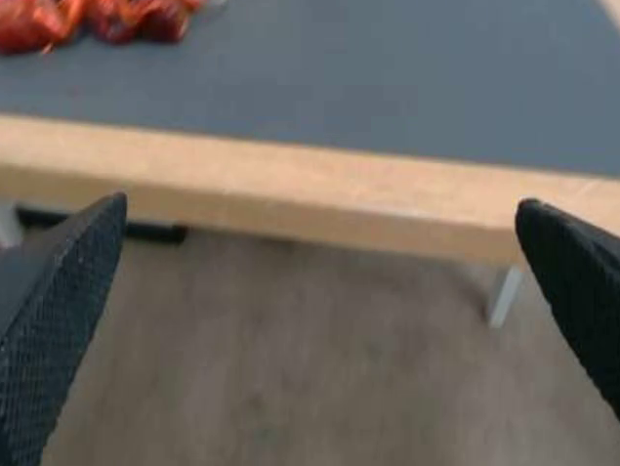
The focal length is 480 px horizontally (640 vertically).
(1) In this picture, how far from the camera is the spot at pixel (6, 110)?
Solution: The spot at pixel (6, 110) sits about 27.4 centimeters away.
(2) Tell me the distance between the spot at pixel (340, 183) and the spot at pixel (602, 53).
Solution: Estimated: 20.0 centimeters.
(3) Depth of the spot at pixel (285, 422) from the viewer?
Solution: Around 95.2 centimeters.
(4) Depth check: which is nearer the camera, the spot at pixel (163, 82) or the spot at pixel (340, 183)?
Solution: The spot at pixel (340, 183) is closer.
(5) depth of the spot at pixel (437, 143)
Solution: 25.4 centimeters or so.
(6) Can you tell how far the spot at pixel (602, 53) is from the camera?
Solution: About 31.0 centimeters from the camera.
